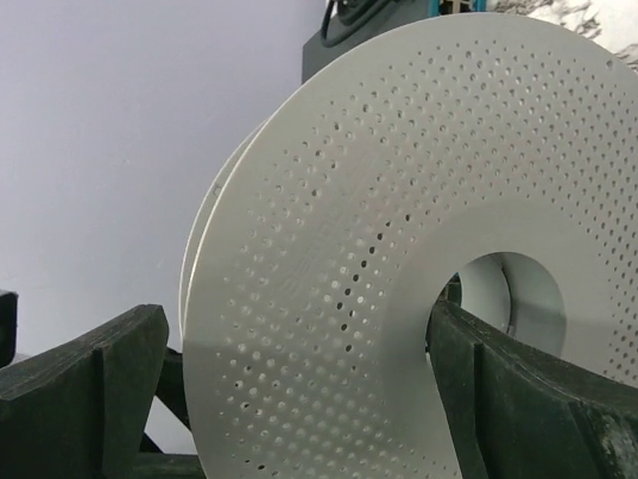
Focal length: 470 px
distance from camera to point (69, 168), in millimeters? Depth: 594 millimeters.
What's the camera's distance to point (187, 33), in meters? 0.625 meters.
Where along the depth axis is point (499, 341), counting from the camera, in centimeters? Somewhere near 10.6 centimeters.
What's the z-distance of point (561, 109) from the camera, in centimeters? That's 14.0 centimeters.
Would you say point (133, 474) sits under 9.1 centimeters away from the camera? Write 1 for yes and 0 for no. 0
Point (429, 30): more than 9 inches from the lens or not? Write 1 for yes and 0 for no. 0
